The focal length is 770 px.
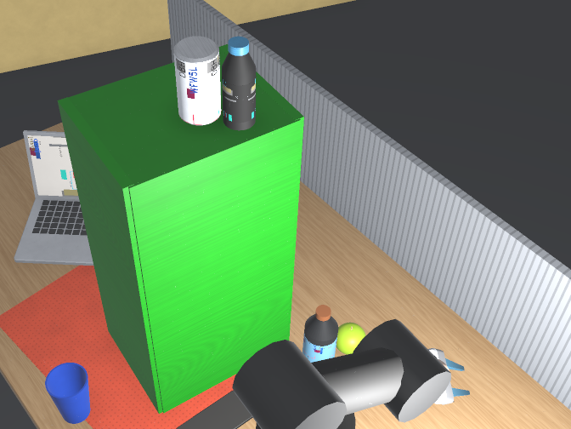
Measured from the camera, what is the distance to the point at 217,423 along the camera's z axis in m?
1.50

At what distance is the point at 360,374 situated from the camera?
40.58 inches

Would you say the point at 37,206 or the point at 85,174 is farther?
the point at 37,206

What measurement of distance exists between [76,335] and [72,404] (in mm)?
233

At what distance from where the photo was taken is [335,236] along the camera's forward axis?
6.136ft

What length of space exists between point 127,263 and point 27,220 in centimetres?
72.9

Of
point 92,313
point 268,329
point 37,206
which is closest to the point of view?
point 268,329

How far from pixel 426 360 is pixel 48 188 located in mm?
1151

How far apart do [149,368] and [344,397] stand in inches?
21.08

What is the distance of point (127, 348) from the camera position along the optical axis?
5.019 ft

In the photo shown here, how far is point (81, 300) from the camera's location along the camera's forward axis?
170.7cm

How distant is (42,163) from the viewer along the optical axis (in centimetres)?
184.7

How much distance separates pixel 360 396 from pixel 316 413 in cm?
11.7

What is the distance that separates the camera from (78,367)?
57.52 inches

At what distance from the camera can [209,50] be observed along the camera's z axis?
3.636 ft

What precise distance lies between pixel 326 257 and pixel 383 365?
30.09 inches

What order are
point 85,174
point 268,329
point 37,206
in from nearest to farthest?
1. point 85,174
2. point 268,329
3. point 37,206

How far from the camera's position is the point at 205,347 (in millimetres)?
1455

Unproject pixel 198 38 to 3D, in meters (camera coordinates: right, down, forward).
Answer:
(-0.128, -0.258, 1.129)

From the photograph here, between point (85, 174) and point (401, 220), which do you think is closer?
point (85, 174)

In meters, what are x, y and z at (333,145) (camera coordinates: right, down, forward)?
(0.113, -0.163, 1.808)

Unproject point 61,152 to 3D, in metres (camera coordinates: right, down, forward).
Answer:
(-0.534, -0.147, 1.829)

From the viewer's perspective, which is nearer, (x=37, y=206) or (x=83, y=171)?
(x=83, y=171)
